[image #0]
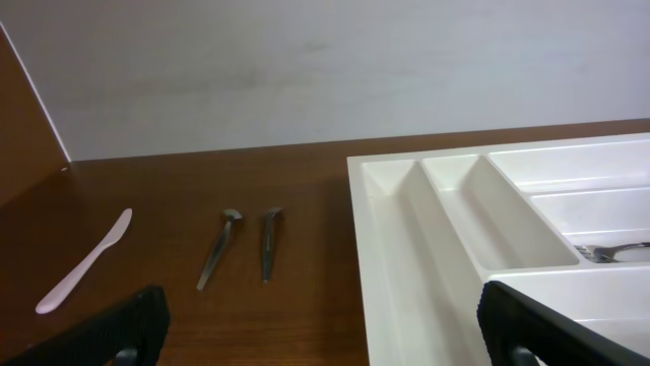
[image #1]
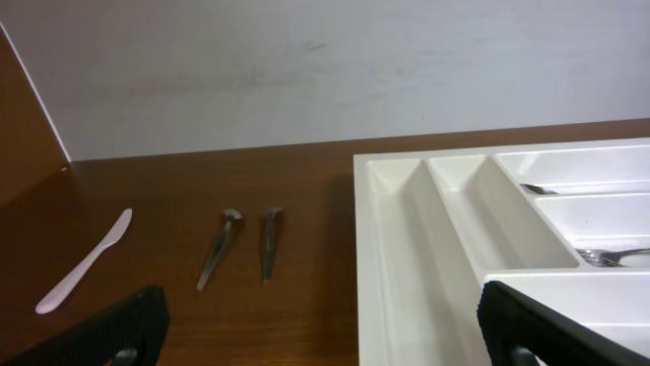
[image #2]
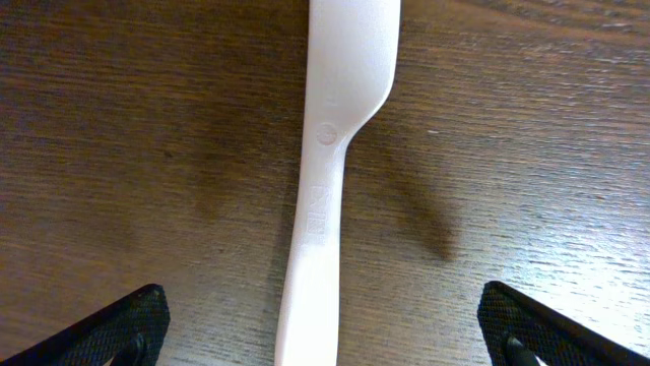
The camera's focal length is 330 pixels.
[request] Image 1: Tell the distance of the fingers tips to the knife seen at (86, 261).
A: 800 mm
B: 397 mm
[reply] B
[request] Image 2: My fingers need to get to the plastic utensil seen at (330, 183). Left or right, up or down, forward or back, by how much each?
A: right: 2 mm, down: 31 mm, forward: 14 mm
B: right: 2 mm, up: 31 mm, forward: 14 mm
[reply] B
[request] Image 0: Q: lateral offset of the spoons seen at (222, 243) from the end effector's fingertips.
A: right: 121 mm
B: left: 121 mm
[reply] B
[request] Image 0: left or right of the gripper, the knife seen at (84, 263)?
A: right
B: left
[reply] B
